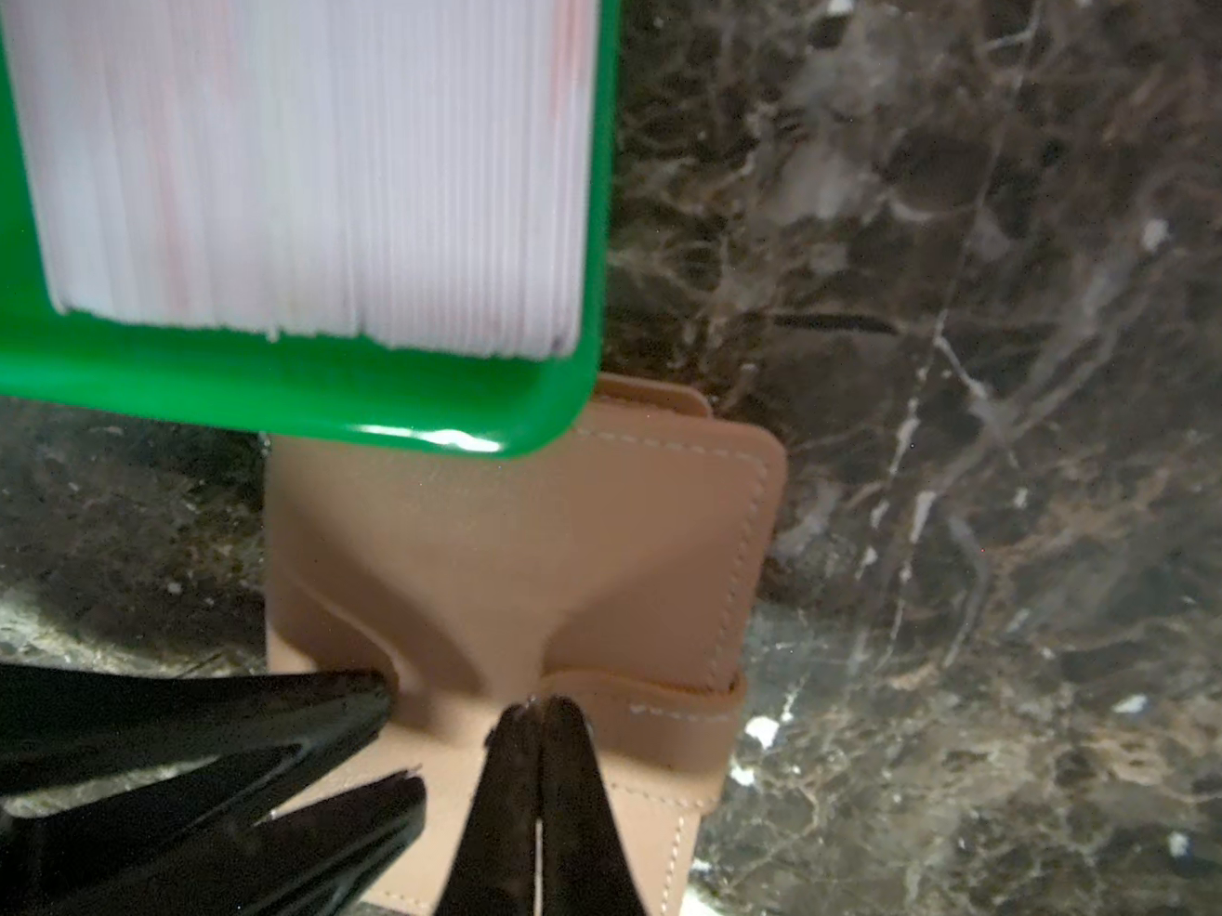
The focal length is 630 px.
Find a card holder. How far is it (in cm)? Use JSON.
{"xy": [518, 554], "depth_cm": 9.5}
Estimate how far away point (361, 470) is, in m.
0.10
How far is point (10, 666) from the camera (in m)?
0.08
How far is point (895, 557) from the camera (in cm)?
10.1
